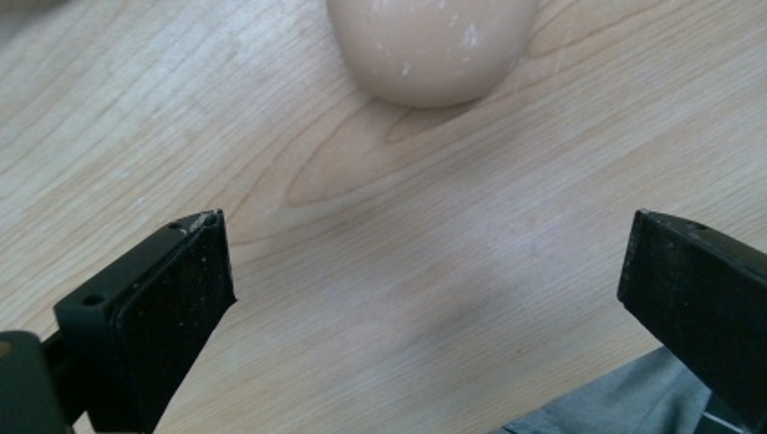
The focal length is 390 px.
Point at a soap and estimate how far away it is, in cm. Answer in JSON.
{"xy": [431, 46], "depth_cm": 9.7}
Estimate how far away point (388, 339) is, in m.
0.151
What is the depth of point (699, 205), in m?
0.138
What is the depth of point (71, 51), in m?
0.118
